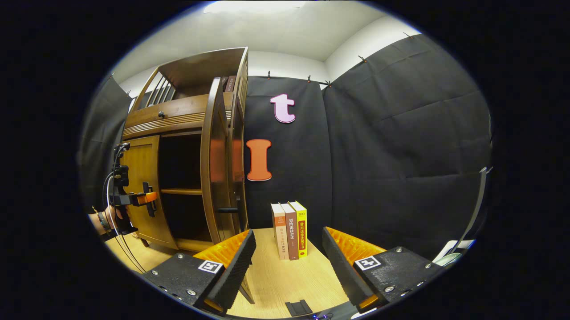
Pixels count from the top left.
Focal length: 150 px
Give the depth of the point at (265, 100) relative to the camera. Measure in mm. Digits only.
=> 1065
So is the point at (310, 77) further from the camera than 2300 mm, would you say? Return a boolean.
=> false
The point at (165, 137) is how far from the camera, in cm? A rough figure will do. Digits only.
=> 40
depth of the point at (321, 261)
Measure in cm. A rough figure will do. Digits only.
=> 48
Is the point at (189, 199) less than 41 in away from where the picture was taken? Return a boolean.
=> true
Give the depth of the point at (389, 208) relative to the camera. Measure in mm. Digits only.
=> 614
